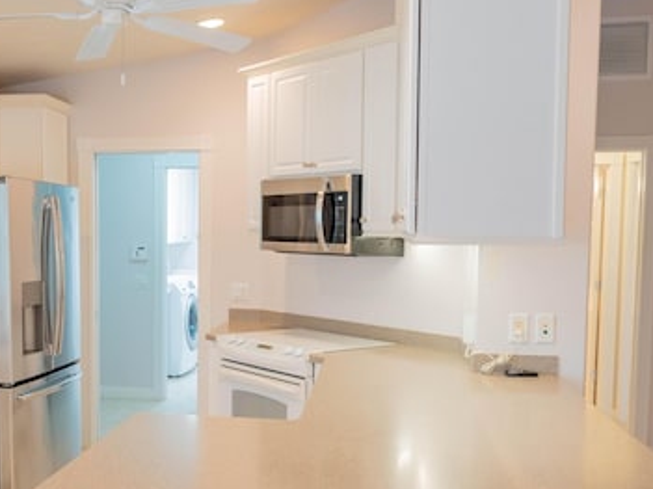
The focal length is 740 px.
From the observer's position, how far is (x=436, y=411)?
2.22 meters

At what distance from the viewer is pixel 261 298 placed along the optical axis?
4.55 metres

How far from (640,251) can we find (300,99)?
2.56m

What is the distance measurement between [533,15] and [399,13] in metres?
0.63

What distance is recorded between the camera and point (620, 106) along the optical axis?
16.1 ft

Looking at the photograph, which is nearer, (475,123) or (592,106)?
(475,123)

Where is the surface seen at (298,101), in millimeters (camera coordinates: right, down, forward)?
(-149, -721, 3792)

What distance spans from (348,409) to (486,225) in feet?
2.24

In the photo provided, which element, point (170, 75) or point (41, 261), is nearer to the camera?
point (41, 261)

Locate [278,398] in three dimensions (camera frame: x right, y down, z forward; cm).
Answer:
(-23, 74, 348)

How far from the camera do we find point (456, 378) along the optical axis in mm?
2782

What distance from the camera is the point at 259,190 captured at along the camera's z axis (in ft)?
13.2

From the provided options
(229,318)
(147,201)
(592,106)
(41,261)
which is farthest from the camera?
(147,201)

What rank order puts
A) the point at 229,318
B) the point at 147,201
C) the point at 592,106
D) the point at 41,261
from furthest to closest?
the point at 147,201 > the point at 229,318 > the point at 41,261 > the point at 592,106

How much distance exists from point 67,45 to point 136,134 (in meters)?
0.83

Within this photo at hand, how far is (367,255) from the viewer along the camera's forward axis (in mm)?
3879

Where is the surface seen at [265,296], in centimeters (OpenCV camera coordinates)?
(-38, 32, 454)

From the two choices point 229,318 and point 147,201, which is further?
point 147,201

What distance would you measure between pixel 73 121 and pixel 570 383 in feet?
11.5

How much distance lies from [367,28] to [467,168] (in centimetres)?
222

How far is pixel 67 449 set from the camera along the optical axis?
160 inches

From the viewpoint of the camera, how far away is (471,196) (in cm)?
200

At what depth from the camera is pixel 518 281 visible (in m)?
2.70
